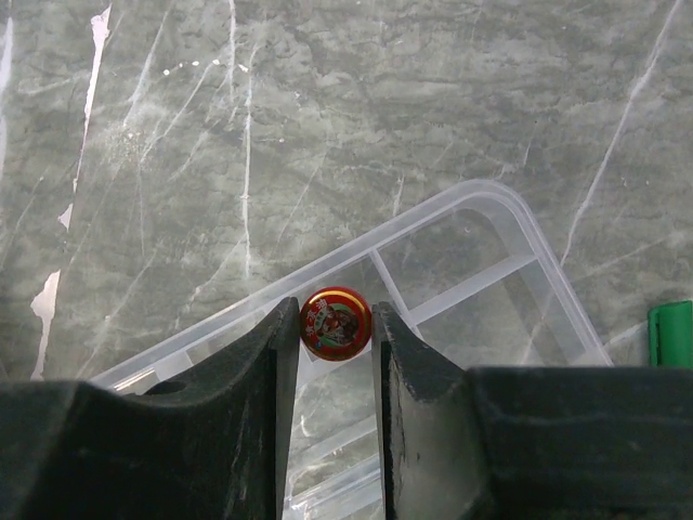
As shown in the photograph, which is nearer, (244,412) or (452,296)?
(244,412)

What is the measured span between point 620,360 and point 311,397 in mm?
132

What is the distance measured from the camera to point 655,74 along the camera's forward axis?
18.1 centimetres

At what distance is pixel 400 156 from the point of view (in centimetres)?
18.1

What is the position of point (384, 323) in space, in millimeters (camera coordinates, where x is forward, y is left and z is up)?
(116, -8, -18)

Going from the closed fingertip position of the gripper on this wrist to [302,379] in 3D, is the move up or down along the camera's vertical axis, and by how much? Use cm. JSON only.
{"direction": "down", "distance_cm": 3.5}

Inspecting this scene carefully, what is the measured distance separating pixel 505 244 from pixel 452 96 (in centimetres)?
6.7

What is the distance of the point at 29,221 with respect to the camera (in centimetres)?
18.2

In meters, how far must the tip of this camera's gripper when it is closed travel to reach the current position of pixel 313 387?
0.050

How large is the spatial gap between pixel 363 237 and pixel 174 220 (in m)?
0.081

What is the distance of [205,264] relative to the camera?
18.1 centimetres

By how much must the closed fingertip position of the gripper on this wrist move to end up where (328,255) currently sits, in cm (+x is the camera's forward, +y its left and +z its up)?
(3.1, 0.8, 1.8)

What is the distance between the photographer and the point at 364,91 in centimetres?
18.2

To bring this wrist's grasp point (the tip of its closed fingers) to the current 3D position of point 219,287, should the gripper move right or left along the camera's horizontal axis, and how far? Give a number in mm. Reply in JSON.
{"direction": "left", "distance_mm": 54}

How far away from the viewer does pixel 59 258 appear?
0.596ft

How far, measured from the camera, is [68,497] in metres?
0.030

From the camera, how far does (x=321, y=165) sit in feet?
0.596

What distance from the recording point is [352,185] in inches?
7.13

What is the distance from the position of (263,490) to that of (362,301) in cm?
8.3

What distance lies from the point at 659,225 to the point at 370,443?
0.154 metres

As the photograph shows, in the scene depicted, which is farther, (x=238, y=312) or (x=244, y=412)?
(x=238, y=312)

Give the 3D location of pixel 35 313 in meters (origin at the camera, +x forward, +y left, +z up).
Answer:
(0.181, 0.137, -0.024)

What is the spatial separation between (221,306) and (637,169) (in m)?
0.187

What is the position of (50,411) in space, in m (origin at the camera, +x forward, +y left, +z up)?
(0.032, 0.023, -0.012)
